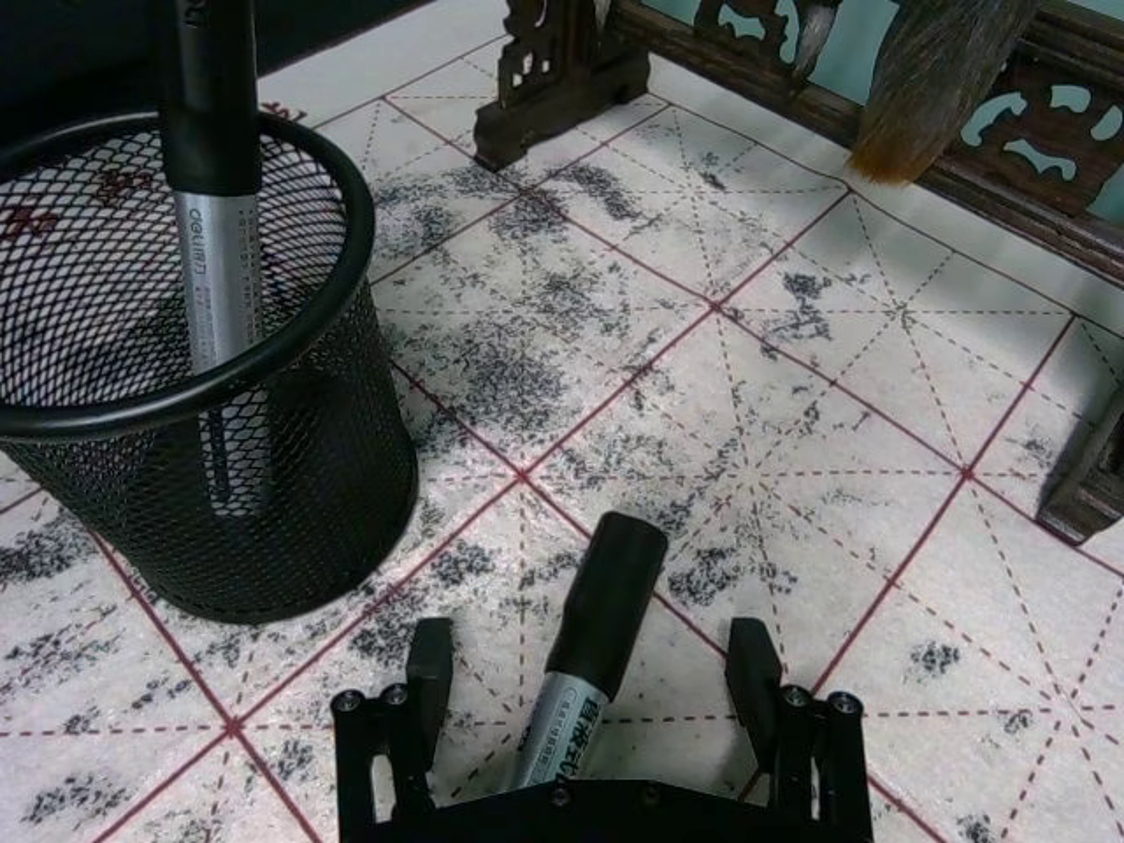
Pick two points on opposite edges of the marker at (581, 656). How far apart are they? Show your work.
Real size ≈ 1.8 cm
Opposite edges: (553, 647), (623, 671)
Size in pixels = sqrt((623 - 553)^2 + (671 - 647)^2) = 74 px
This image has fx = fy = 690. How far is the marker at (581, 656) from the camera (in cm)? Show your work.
Depth = focal length * real size / size in pixels = 690 * 1.8 / 74 = 16.8 cm
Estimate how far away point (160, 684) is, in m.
0.172
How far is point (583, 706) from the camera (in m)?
0.158
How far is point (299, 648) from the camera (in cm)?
17.9
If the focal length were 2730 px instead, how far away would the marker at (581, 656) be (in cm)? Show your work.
Depth = focal length * real size / size in pixels = 2730 * 1.8 / 74 = 66.4 cm
